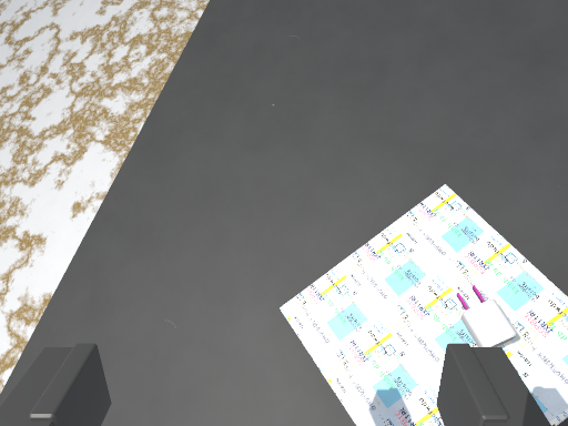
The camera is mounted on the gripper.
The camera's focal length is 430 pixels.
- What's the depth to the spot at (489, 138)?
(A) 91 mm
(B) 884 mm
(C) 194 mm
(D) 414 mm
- (D) 414 mm
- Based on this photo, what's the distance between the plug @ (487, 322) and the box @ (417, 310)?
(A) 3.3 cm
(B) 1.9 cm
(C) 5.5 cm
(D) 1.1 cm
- (C) 5.5 cm
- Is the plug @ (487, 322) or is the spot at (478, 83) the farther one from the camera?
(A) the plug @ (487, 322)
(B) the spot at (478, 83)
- (B) the spot at (478, 83)
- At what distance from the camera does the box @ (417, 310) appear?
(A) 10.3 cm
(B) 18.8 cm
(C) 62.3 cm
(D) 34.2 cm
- (D) 34.2 cm
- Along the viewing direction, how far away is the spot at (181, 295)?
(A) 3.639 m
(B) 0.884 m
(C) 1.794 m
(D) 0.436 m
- (D) 0.436 m
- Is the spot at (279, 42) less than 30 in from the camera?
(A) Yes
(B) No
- (A) Yes
